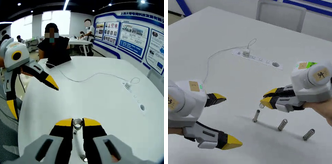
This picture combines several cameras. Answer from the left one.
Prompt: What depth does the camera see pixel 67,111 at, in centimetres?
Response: Roughly 24.8 cm from the viewpoint.

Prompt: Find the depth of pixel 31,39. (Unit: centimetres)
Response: 287.3 cm or so.

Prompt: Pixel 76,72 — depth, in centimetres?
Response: Its depth is about 47.4 cm.

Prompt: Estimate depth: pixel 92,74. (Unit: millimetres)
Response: 471 mm or so.

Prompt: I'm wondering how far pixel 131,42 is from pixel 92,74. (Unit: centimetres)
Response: approx 231.5 cm

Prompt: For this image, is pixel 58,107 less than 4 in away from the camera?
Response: no

